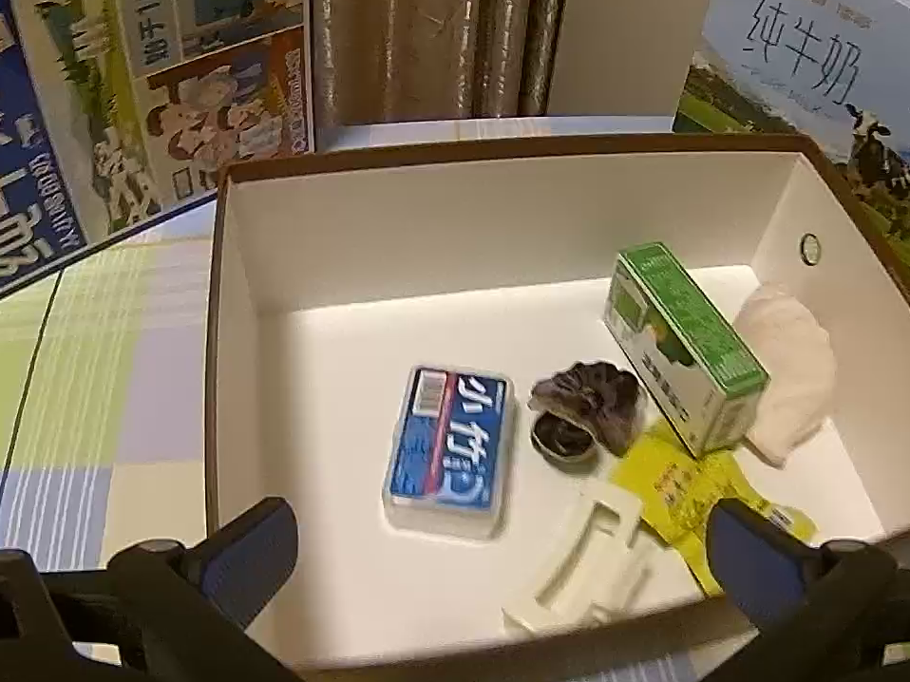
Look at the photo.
**If a visual-servo error is the yellow packet near (678,484)'s pixel position minus the blue tissue pack's, does the x part of that error point right or left?**
Right

**The yellow packet near (678,484) would end up on which side, left or right, if the picture were turned through 360°?**
Right

